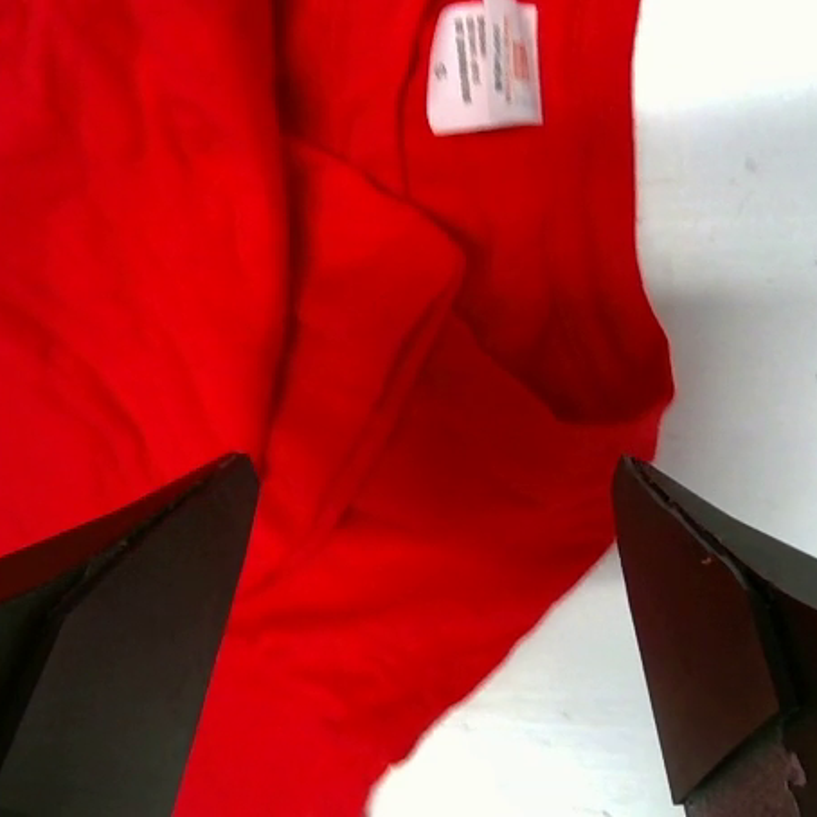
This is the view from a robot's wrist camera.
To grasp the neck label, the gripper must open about 27 millimeters.
